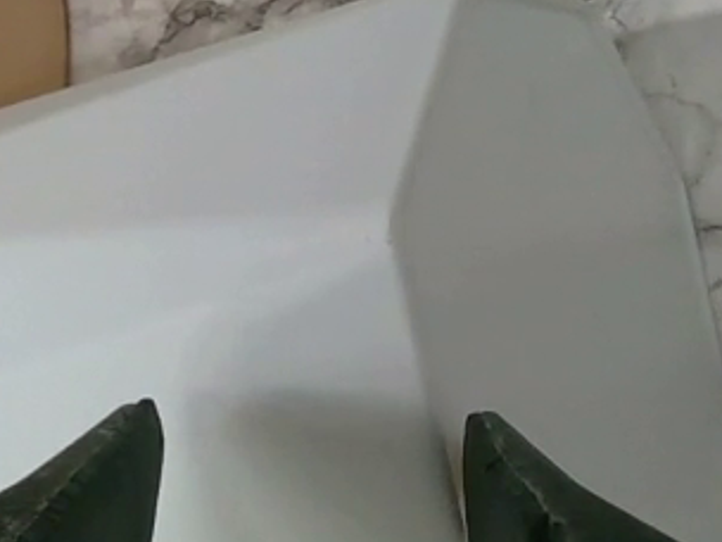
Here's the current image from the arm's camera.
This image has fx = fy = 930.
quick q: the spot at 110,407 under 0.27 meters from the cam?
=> Yep.
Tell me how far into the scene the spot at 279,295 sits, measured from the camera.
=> Approximately 15.6 centimeters.
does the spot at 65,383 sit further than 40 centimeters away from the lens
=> Nope.
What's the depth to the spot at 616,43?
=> Approximately 27.1 centimeters.
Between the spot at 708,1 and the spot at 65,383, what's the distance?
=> Approximately 19.2 centimeters.
